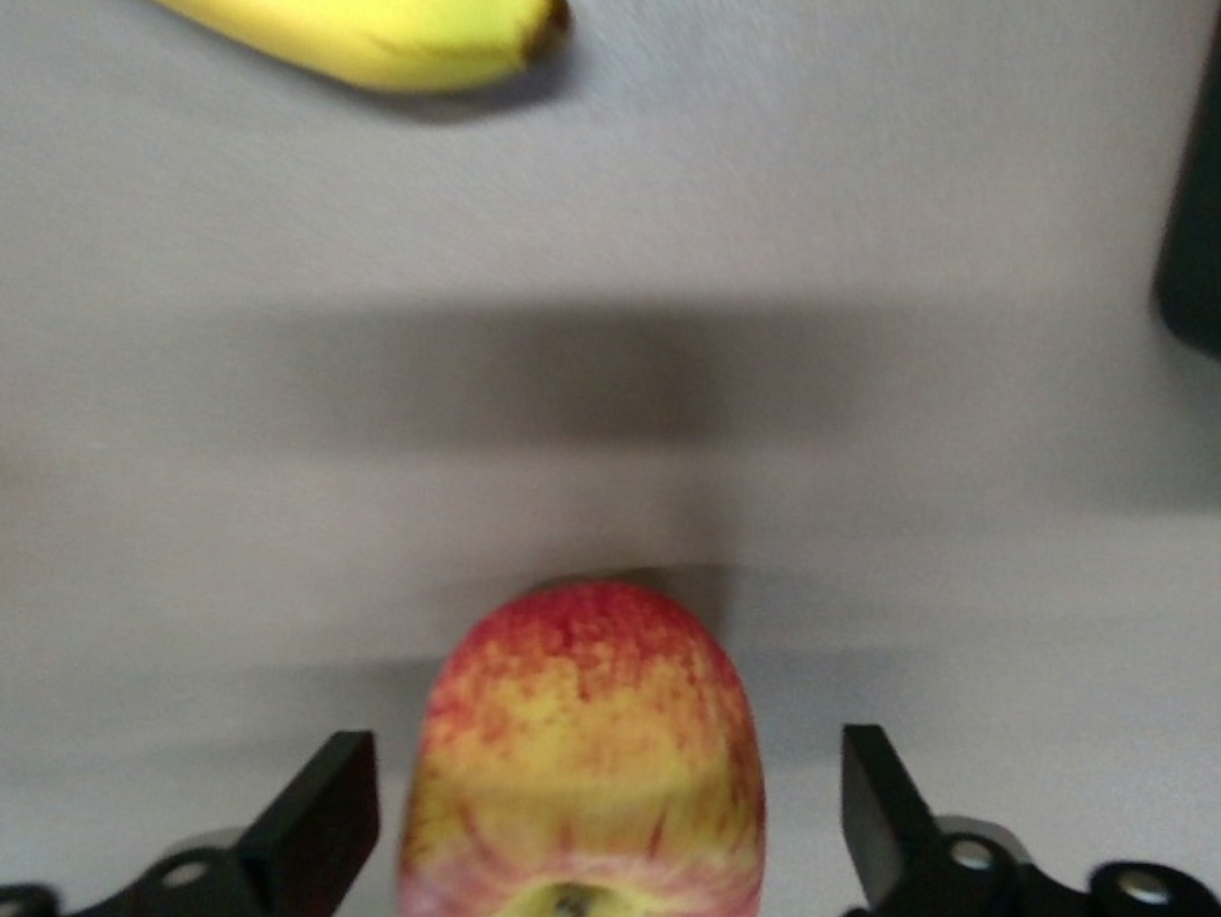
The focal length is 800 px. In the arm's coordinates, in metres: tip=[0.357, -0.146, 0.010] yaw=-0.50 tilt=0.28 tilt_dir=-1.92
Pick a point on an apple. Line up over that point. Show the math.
Apple: at (586, 780)
Where the gripper would land: (615, 684)
Offset right in the picture ≈ -0.003 m
Offset up in the picture ≈ 0.028 m, ignoring height (the point only appears below the landing spot because of the viewpoint)
Picture right, in the arm's axes = (cos(yaw), sin(yaw)) = (cos(-0.50), sin(-0.50)) = (0.878, -0.479)
Picture up, in the arm's axes = (-sin(yaw), cos(yaw)) = (0.479, 0.878)
Move = offset right × picture right + offset up × picture up = -0.003 × (0.878, -0.479) + 0.028 × (0.479, 0.878) = (0.011, 0.026) m
New position = tip + move = (0.357, -0.146) + (0.011, 0.026) = (0.368, -0.120) m
Distance to move = √(0.011² + 0.026²) = 0.028 m
Lined up to begin with (within 0.02 m)? 0.028 ≥ 0.02, so no
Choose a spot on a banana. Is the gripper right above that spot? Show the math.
Banana: at (377, 15)
Where the gripper would land: (615, 684)
Offset right in the picture ≈ -0.026 m
Offset up in the picture ≈ 0.134 m
Picture right, in the arm's axes = (cos(yaw), sin(yaw)) = (cos(-0.50), sin(-0.50)) = (0.878, -0.479)
Picture up, in the arm's axes = (-sin(yaw), cos(yaw)) = (0.479, 0.878)
Move = offset right × picture right + offset up × picture up = -0.026 × (0.878, -0.479) + 0.134 × (0.479, 0.878) = (0.041, 0.130) m
New position = tip + move = (0.357, -0.146) + (0.041, 0.130) = (0.398, -0.016) m
Distance to move = √(0.041² + 0.130²) = 0.136 m
Lined up (within 0.02 m)? 0.136 ≥ 0.02, so no
